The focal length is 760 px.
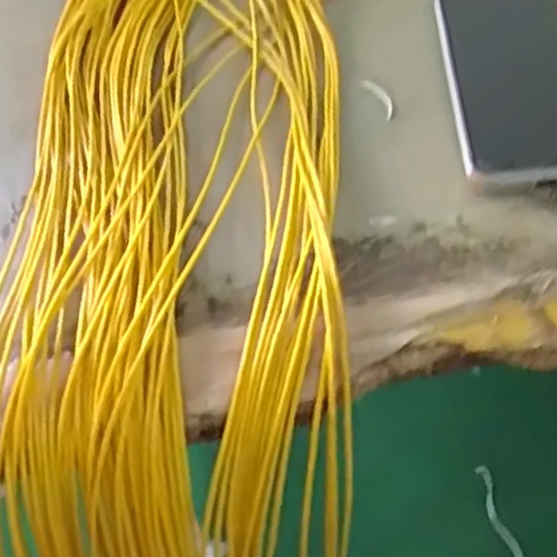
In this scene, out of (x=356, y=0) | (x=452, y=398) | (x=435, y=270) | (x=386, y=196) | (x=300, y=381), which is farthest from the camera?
(x=452, y=398)

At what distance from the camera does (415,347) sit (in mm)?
303

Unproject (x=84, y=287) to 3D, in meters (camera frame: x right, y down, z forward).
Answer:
(-0.078, 0.004, 0.318)

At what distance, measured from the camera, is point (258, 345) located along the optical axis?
0.988 ft

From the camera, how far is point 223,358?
305mm

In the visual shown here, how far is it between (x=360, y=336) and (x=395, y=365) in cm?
1.8

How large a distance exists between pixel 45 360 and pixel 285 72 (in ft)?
0.690

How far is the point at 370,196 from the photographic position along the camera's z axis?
367 mm

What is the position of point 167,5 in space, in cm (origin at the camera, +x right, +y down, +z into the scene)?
(-6.6, -16.4, 47.2)

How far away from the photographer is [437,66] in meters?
0.415

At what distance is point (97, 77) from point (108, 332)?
0.635ft

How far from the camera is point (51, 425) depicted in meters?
0.293

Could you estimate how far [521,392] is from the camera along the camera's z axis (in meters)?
1.036

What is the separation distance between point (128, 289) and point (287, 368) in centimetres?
7.4

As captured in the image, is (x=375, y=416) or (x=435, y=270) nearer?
(x=435, y=270)

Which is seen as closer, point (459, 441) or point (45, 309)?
point (45, 309)

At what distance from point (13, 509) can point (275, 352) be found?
0.116m

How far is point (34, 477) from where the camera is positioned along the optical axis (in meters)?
0.295

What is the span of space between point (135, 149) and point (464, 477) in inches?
32.58

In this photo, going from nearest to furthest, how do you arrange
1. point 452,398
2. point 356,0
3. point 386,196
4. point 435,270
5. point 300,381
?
point 300,381 → point 435,270 → point 386,196 → point 356,0 → point 452,398

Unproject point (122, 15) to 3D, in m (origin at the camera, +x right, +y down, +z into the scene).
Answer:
(-0.091, -0.155, 0.467)

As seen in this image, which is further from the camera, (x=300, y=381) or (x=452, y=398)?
(x=452, y=398)

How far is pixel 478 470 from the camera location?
104.2cm
